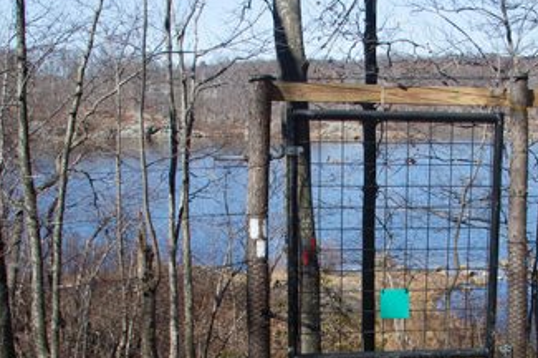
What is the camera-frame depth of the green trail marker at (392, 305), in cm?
406.6
